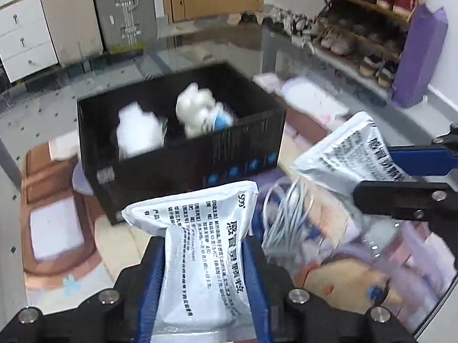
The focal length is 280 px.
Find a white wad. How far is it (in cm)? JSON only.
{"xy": [137, 133], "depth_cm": 24.1}
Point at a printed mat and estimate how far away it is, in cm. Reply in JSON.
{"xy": [58, 228], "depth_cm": 23.9}
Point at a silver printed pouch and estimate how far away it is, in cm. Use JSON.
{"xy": [201, 256], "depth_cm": 12.0}
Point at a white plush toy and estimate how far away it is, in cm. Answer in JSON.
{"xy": [200, 111], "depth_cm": 27.3}
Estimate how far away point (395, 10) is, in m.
0.945
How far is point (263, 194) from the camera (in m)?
0.259
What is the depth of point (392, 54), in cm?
109.6
